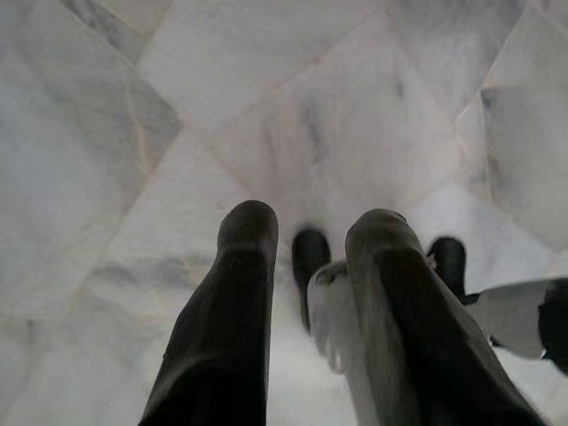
Prompt: How far away does the surface at x=432, y=42 sit from the point where this was shot (centimetres)?
Response: 61.5cm

Prompt: Is the surface at x=31, y=56 more than 40cm from where the picture was taken? Yes or no?
Response: yes

Prompt: At what distance from the camera does the surface at x=117, y=90 appear (centimetres)?
Response: 61.1cm

